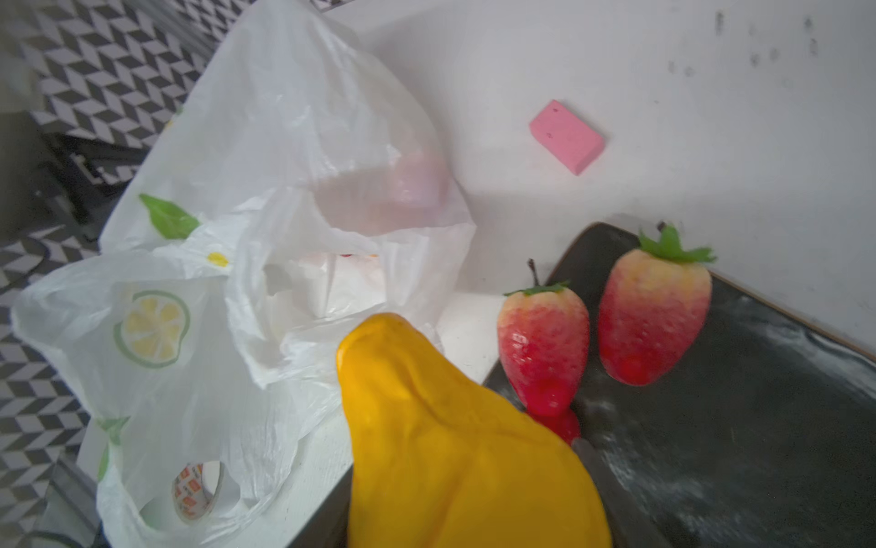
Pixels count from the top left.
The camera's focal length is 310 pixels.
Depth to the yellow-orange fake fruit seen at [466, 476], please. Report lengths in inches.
It's roughly 2.5 inches from the lens.
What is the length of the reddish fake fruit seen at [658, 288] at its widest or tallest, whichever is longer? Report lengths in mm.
It's 76 millimetres long.
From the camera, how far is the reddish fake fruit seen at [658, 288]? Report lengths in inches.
Approximately 6.1 inches.
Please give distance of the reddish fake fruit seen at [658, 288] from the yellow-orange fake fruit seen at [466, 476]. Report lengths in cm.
About 14.2 centimetres.
